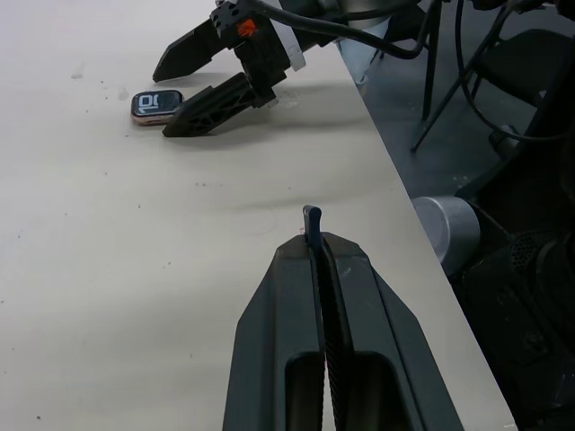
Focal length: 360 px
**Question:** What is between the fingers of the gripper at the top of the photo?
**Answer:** A small dark rounded object with light markings

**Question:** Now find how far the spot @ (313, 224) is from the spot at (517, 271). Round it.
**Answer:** 28 cm

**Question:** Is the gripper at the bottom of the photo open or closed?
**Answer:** Closed, or nearly so

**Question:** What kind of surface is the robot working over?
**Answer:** It is working over a white tabletop with small dark specks and scuffs.

